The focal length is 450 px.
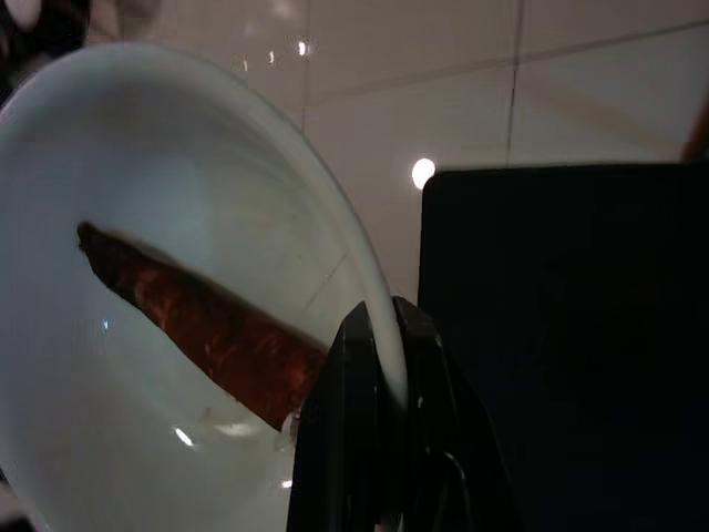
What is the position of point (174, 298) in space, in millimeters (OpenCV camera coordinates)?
(-54, 10, 132)

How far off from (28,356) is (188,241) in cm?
6.7

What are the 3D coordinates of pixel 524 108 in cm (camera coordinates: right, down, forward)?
(32.6, -30.8, 88.9)

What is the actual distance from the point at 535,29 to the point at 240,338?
0.915 m

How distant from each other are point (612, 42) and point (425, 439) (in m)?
0.980

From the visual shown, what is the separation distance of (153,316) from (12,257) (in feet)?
0.152

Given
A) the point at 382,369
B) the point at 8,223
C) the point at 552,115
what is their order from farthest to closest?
1. the point at 552,115
2. the point at 8,223
3. the point at 382,369

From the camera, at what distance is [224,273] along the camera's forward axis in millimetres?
138

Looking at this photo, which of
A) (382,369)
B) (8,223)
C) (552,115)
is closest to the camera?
(382,369)

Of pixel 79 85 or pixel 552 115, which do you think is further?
pixel 552 115

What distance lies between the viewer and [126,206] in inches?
5.50

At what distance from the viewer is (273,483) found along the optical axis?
0.140 metres

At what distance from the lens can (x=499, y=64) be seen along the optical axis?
865mm

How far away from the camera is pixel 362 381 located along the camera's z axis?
0.072m

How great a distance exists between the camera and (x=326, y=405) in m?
0.071

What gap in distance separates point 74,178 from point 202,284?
0.154 feet

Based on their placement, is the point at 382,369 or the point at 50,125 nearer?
the point at 382,369

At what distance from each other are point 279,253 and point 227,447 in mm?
69

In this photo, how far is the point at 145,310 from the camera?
14.0 centimetres

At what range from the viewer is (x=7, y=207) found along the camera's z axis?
127mm

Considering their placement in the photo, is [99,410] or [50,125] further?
[99,410]

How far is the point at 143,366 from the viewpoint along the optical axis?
15.9 centimetres

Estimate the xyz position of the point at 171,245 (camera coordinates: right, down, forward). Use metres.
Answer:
(-0.059, -0.006, 0.142)
